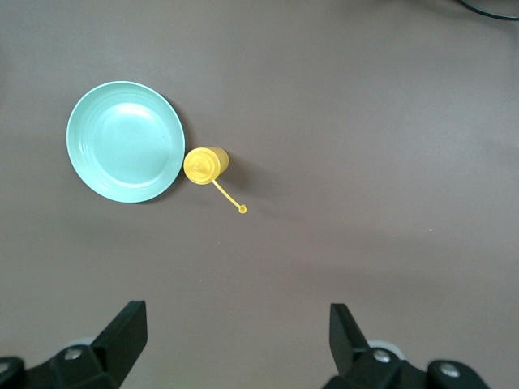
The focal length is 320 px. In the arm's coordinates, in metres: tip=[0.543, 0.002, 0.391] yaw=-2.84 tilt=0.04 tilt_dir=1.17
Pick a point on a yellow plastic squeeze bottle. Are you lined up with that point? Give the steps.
Yellow plastic squeeze bottle: at (204, 162)
Spot straight below the gripper: (258, 197)
Error right in the picture ~ -0.063 m
Error up in the picture ~ 0.068 m
Picture right, in the arm's axes = (cos(yaw), sin(yaw)) = (cos(-2.84), sin(-2.84)) = (-0.955, -0.297)
Picture up, in the arm's axes = (-sin(yaw), cos(yaw)) = (0.297, -0.955)
Move = error right * picture right + error up * picture up = -0.063 * (-0.955, -0.297) + 0.068 * (0.297, -0.955) = (0.080, -0.046) m
New position = tip + move = (0.543, 0.002) + (0.080, -0.046) = (0.623, -0.044) m
Distance to move = sqrt(0.080**2 + (-0.046)**2) = 0.092 m
Lined up (within 0.02 m)? 0.092 >= 0.02, so no
